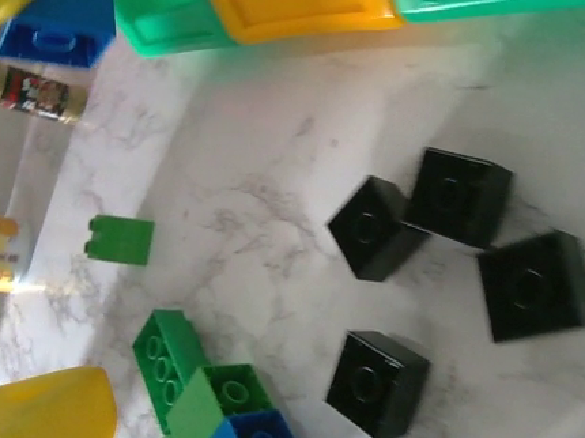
**Measuring x from the photo's centre, increasing to the left, is the blue lego at (64, 27)'s horizontal error negative or positive?
[A] negative
[B] positive**
B

**Would packing the blue lego at (64, 27) away shrink the tally of items right of the gripper in the camera's view?
[A] yes
[B] no**
B

